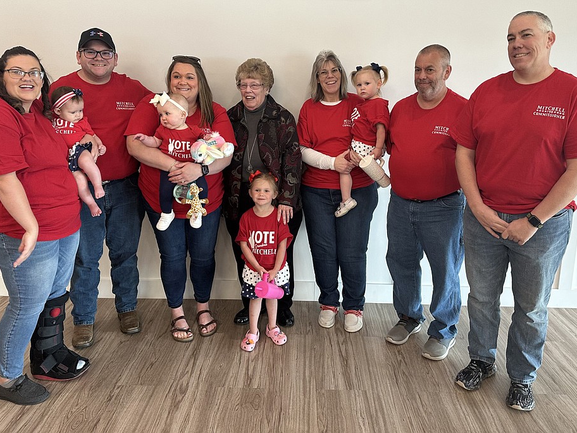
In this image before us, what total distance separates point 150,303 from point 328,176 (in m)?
1.50

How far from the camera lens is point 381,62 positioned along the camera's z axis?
9.65ft

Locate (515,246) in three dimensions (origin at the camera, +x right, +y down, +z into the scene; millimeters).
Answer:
(972, 128, 2077)

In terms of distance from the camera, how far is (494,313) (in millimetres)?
2292

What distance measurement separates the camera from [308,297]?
130 inches

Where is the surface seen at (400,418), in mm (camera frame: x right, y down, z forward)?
(486, 876, 2115)

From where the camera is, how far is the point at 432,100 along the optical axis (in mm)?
2376

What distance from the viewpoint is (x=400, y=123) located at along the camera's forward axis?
2.45 meters

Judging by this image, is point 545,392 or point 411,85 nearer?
point 545,392

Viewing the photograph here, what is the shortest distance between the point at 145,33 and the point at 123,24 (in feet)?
0.45

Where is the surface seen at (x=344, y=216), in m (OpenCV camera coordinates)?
(0.32, 0.00, 2.77)

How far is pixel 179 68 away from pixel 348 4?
110 cm

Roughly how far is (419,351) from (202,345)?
120 centimetres

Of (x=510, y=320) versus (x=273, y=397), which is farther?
(x=510, y=320)

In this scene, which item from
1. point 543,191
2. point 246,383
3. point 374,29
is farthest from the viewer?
point 374,29

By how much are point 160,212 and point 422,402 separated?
5.32ft

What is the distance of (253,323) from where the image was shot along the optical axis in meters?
2.71

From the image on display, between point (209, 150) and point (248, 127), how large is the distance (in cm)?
36

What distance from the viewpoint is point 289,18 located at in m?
2.90

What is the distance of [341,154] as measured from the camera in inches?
104

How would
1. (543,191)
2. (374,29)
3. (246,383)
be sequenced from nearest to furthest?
(543,191) → (246,383) → (374,29)

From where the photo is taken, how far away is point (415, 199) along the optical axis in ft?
8.13

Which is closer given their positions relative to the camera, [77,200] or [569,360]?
[77,200]
